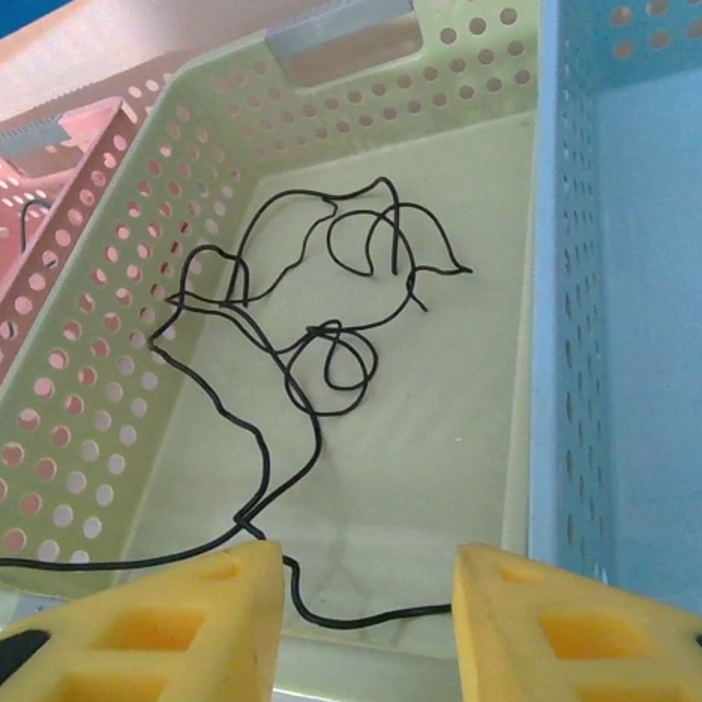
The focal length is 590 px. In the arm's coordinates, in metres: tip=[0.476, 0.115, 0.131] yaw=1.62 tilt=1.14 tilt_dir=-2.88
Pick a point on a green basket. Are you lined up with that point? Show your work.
Green basket: at (63, 390)
Going straight down, the gripper lands at: (520, 672)
Error right in the picture: about -0.168 m
Error up in the picture: about 0.108 m
Picture right, in the arm's axes = (cos(yaw), sin(yaw)) = (cos(1.62), sin(1.62)) = (-0.049, 0.999)
Picture up, in the arm's axes = (-sin(yaw), cos(yaw)) = (-0.999, -0.049)
Move = error right * picture right + error up * picture up = -0.168 * (-0.049, 0.999) + 0.108 * (-0.999, -0.049) = (-0.100, -0.173) m
New position = tip + move = (0.476, 0.115) + (-0.100, -0.173) = (0.376, -0.058) m
Distance to move = sqrt((-0.100)^2 + (-0.173)^2) = 0.200 m
Lined up (within 0.02 m)? 0.200 >= 0.02, so no
